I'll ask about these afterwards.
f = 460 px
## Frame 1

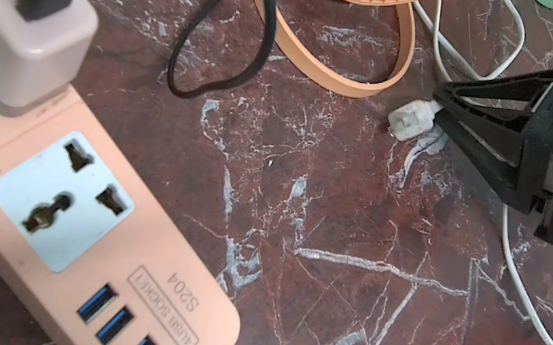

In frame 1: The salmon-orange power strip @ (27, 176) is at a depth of 5.9 inches.
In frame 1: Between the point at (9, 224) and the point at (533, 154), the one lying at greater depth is the point at (533, 154).
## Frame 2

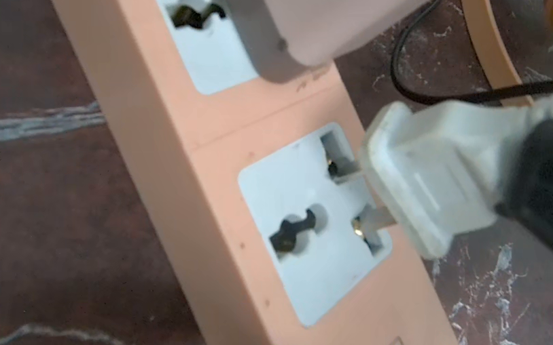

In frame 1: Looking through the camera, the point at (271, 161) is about 9.7 inches away.
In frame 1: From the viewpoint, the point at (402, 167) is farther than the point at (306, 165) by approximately 1.9 inches.
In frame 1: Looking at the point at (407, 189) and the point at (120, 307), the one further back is the point at (407, 189).
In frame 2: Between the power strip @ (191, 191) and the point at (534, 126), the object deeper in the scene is the power strip @ (191, 191).
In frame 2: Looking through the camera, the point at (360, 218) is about 4.4 inches away.
